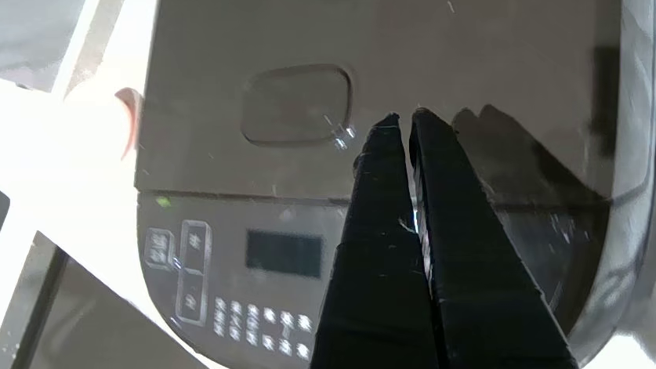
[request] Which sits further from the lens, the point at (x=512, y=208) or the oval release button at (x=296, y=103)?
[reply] The oval release button at (x=296, y=103).
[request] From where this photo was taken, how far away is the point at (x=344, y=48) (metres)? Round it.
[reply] About 0.20 metres.
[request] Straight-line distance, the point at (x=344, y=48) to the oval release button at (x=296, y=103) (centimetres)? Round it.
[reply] About 3 centimetres.
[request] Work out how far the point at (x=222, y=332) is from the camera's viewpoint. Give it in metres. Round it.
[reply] About 0.23 metres.
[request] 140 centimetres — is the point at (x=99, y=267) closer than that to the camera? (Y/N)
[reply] Y.
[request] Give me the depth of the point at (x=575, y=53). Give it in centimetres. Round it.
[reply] About 15 centimetres.
